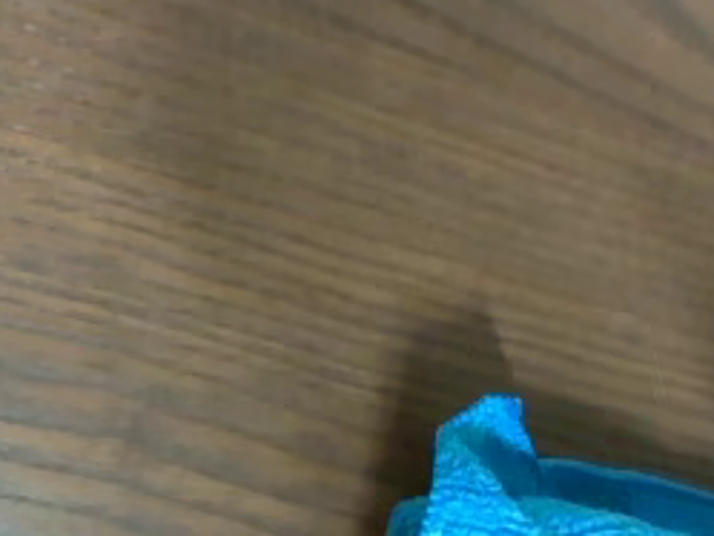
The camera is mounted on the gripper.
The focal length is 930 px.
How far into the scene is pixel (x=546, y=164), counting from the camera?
Roughly 28.3 centimetres.
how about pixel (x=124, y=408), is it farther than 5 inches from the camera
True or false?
True.
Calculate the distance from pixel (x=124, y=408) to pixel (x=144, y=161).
Roughly 6.5 centimetres.
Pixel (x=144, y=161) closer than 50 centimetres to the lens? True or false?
True.
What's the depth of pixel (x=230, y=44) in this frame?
Roughly 25.1 centimetres.
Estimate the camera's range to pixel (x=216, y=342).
Roughly 24.8 centimetres.
